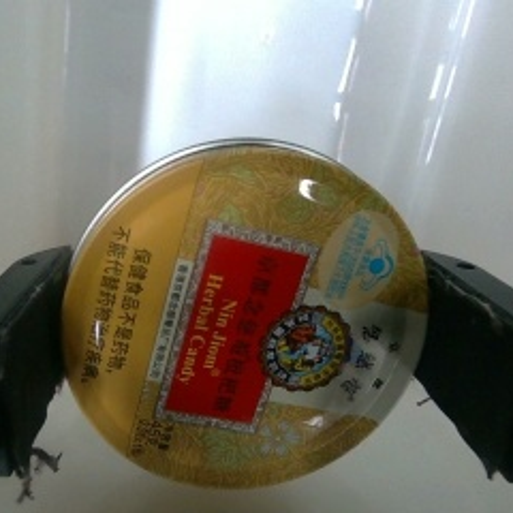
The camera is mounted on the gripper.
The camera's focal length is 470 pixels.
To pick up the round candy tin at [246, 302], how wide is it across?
Roughly 66 mm

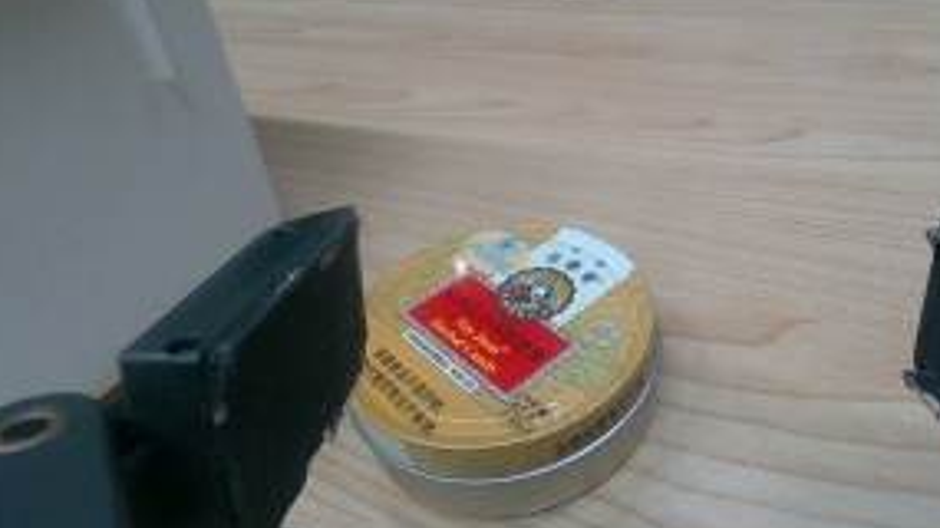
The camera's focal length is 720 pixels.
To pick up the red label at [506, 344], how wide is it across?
Roughly 15 mm

